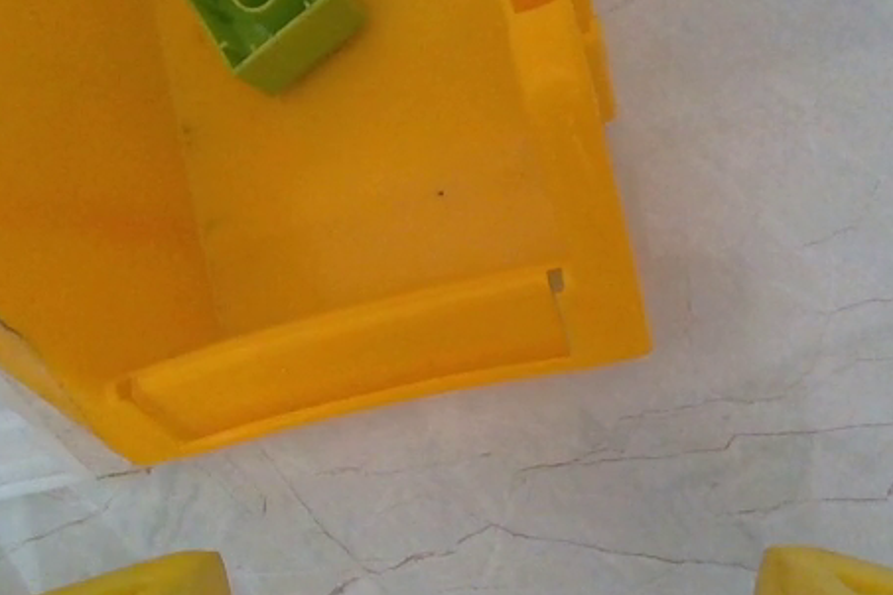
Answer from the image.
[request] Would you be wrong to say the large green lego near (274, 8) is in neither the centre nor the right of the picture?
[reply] no
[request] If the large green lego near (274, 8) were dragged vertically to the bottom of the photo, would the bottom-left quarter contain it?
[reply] yes
